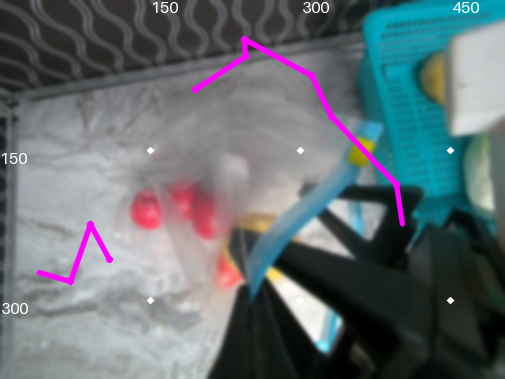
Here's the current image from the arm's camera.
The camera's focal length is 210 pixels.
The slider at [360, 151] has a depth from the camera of 11.6 centimetres.
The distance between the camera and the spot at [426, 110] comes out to 38.3 centimetres.
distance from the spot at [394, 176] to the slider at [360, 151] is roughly 23.9 centimetres
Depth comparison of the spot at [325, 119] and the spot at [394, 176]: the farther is the spot at [325, 119].
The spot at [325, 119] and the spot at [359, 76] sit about 9.2 centimetres from each other.
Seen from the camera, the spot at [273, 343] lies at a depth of 6.6 centimetres.
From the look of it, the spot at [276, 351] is 6.4 centimetres from the camera.
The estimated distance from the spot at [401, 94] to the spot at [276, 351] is 47.4 centimetres.
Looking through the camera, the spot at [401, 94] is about 38.7 centimetres away.
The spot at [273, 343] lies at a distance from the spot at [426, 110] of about 48.4 centimetres.
